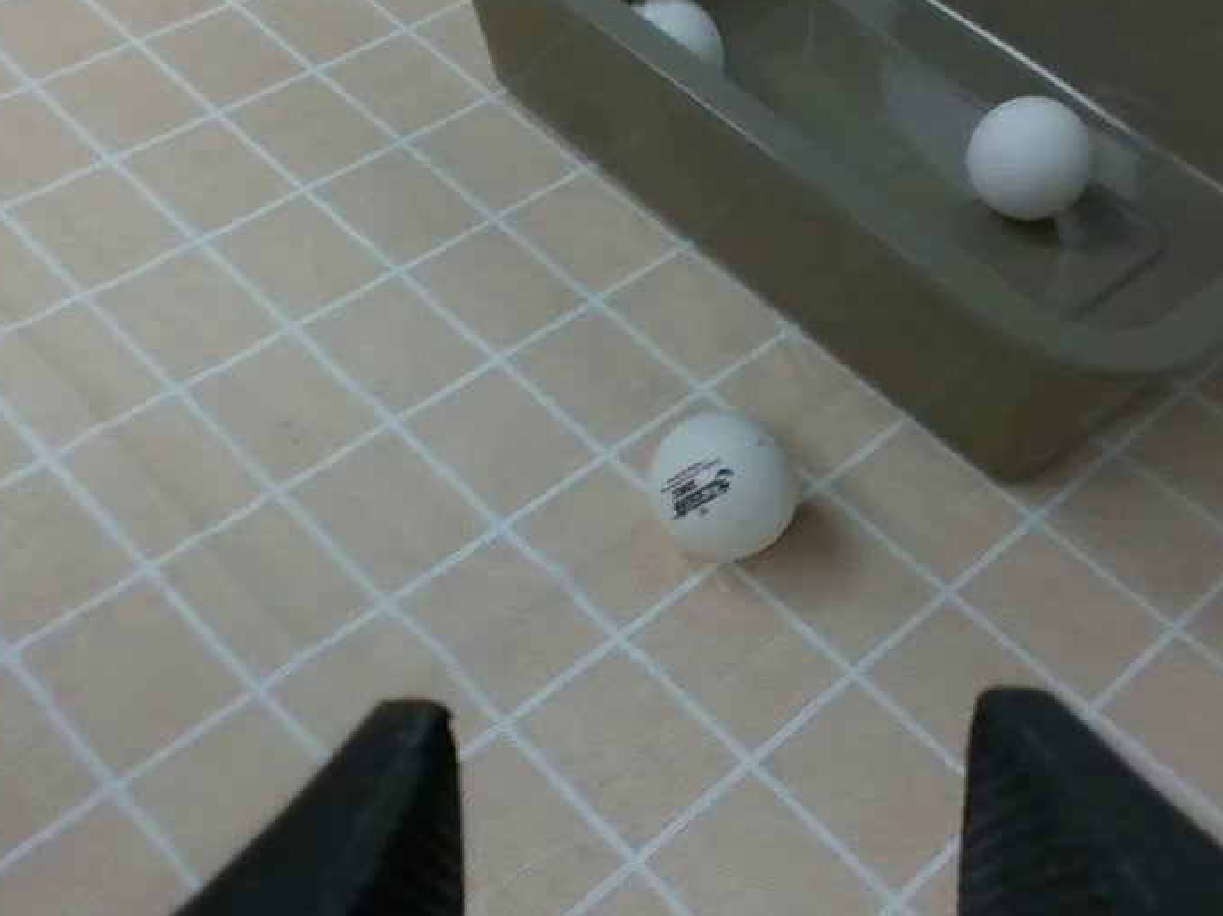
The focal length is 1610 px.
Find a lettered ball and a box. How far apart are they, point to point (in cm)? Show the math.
Lettered ball: pixel (721, 487), depth ≈ 42.1 cm
Box: pixel (774, 241), depth ≈ 47.6 cm
Gap across the image ≈ 7.2 cm
Depth gap = 47.6 - 42.1 = 5.5 cm
Distance = √(gap across the image² + depth gap²) = √(7.2² + 5.5²) = 9.1 cm
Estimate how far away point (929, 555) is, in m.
0.456
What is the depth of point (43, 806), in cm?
38.3
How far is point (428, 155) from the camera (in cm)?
55.0
